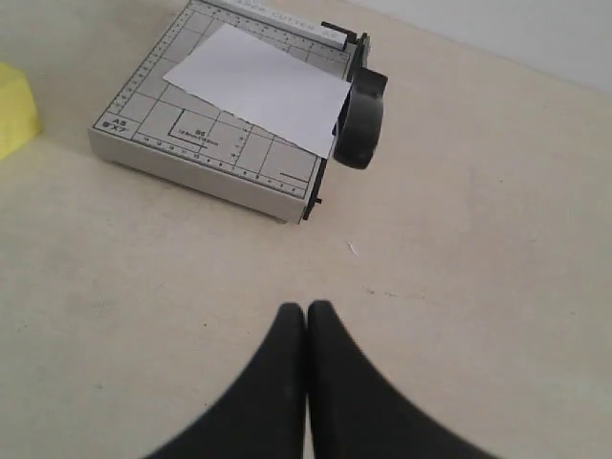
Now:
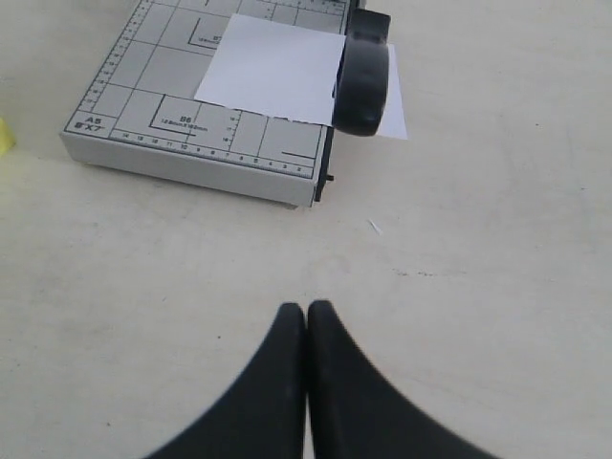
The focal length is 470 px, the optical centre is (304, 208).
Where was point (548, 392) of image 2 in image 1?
[482, 408]
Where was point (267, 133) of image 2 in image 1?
[269, 154]
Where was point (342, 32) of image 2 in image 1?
[345, 79]
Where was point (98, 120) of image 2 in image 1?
[123, 123]
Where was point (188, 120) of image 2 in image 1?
[203, 133]
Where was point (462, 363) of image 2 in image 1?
[412, 374]
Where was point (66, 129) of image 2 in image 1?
[94, 126]
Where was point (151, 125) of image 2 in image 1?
[170, 134]
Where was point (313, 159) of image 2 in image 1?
[306, 182]
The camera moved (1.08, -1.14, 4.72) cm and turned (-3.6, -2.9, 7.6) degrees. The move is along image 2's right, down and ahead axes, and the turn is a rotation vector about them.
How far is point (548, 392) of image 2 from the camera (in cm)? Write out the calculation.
Same point in image 1: (482, 408)
Lens distortion: small
Corrected for the turn = (482, 408) rotated by (3.6, 2.9, -7.6) degrees = (528, 351)
Disparity in y = 351 - 392 = -41 px
Pixels from centre = 351 - 208 = 143 px
Depth = (focal length · move down - pixels from centre · move ahead) / disparity = (470 · (-1.14) - 143 · 4.72) / (-41) = (-535.8 - 674.96) / (-41) = -1210.76 / (-41) = 29.5 cm
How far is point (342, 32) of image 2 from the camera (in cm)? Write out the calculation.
Same point in image 1: (345, 79)
Lens distortion: small
Corrected for the turn = (345, 79) rotated by (3.6, 2.9, -7.6) degrees = (350, 40)
Disparity in x = 350 - 342 = 8 px, too small to triangulate
Depth ≈ 41.8 cm
